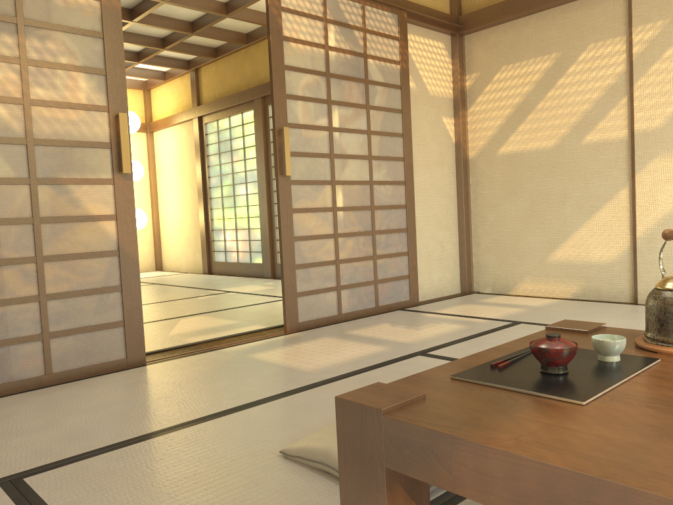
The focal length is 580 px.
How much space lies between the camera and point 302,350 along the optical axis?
317 centimetres

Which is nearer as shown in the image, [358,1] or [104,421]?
[104,421]

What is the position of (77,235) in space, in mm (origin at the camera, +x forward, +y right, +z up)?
(2823, -1253, 84)

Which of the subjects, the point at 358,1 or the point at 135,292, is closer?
the point at 135,292

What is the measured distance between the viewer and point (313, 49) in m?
3.83

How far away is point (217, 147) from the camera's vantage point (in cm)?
802

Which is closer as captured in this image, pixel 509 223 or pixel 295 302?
pixel 295 302

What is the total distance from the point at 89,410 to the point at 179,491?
36.3 inches

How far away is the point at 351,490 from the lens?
45.6 inches

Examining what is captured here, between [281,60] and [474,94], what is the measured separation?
6.76ft

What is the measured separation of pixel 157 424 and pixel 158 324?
224 centimetres

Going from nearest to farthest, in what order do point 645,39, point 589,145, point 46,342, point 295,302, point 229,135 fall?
point 46,342 → point 295,302 → point 645,39 → point 589,145 → point 229,135

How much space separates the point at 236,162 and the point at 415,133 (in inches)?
142

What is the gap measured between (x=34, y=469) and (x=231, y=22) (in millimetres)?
6014

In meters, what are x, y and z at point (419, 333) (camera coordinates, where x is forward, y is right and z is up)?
(3.45, 0.49, -0.48)

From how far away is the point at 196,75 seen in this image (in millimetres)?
8187

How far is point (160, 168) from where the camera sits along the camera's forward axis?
9265 mm

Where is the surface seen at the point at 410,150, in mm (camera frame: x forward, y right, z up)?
(4494, 570, 788)

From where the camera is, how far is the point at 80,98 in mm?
2824

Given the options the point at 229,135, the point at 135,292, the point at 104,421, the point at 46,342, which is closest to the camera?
the point at 104,421

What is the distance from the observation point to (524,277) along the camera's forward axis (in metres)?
4.80

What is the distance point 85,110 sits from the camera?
2.84m

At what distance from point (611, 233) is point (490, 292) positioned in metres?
1.15
